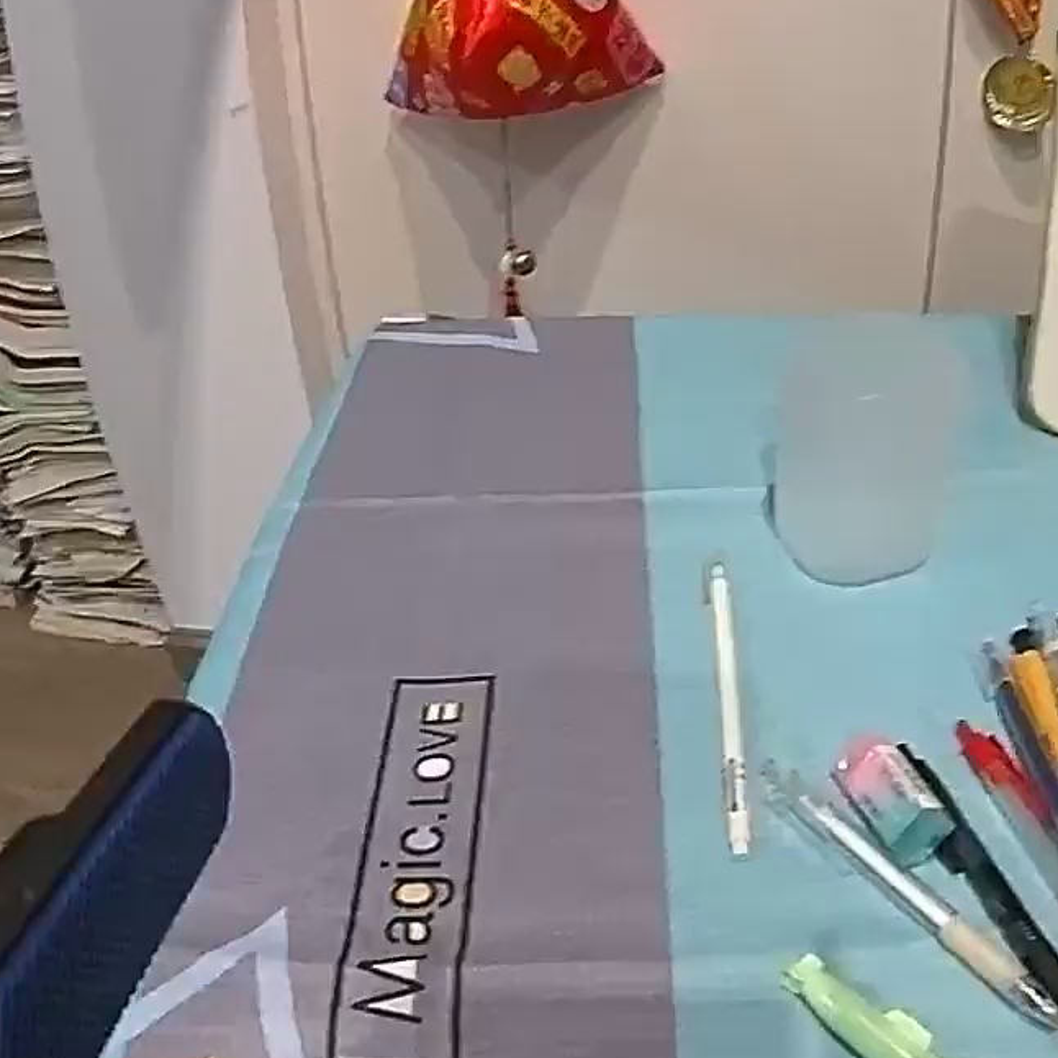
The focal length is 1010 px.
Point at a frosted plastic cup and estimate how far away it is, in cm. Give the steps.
Pixel: (859, 459)
Edges: (771, 438), (955, 461)
Size in the image = √((955 − 771)² + (461 − 438)²) = 185 px
Physical size ≈ 7.7 cm
Depth = focal length × physical size / size in the image = 1010 × 7.7 / 185 = 42.0 cm
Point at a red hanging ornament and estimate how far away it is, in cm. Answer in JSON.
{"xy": [518, 2], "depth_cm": 60.1}
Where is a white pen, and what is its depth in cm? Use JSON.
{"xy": [731, 713], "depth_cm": 35.7}
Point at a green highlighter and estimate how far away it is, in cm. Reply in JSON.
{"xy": [877, 1035], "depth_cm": 23.9}
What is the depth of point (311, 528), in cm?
44.9
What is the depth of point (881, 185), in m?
0.80
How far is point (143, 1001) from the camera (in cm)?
24.2
